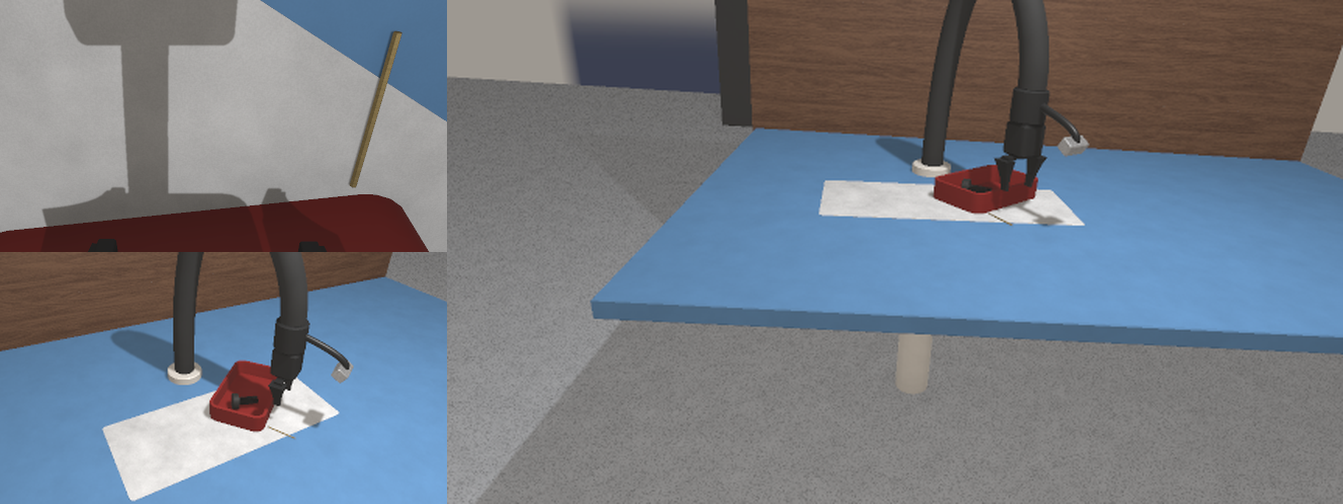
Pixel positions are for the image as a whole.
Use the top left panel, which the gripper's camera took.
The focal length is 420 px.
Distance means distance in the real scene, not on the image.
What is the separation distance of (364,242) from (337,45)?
0.074 metres

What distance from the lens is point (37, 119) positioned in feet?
0.529

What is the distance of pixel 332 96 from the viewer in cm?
16.1

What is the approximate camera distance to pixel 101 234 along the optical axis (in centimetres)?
18.0

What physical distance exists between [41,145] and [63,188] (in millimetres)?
23

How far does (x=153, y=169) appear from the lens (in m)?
0.175

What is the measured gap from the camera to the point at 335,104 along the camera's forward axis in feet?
0.535

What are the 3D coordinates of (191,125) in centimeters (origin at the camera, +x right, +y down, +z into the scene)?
(-1.3, 0.0, 16.5)

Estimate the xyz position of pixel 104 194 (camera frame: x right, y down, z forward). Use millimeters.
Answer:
(-52, 30, 180)

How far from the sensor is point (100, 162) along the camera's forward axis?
0.172m

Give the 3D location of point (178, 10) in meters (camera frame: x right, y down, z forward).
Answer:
(-0.015, -0.039, 0.143)

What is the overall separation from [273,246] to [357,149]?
2.05 inches

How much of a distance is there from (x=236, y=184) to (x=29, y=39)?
0.324ft

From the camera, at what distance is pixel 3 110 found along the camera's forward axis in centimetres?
15.9

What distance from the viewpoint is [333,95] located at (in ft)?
0.529

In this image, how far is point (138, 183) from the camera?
17.8 cm
